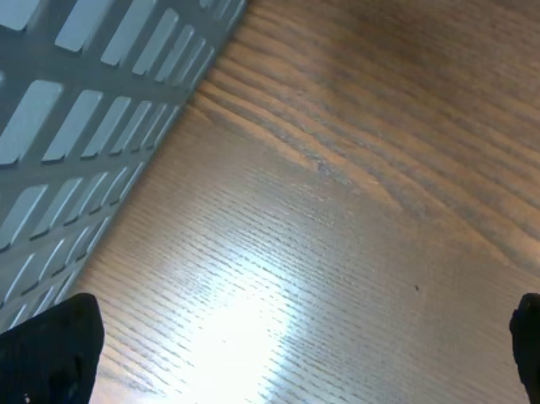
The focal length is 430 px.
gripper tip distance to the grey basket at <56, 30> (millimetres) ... 91
